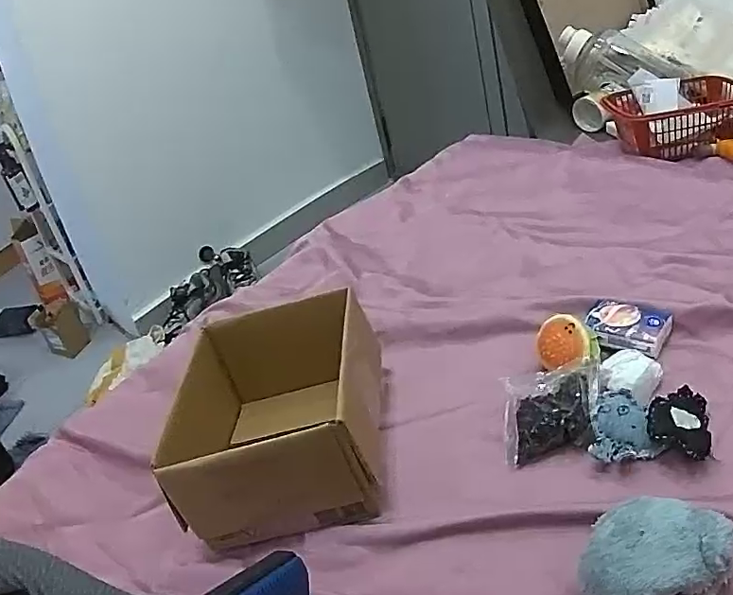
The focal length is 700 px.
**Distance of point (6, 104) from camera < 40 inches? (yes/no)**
No.

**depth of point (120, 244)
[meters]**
1.697 meters.

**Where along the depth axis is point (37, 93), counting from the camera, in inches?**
57.4 inches.

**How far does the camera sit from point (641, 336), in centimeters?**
55.3 centimeters.

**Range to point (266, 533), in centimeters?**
51.8 centimeters.

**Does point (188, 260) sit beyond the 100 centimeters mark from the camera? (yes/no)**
Yes.

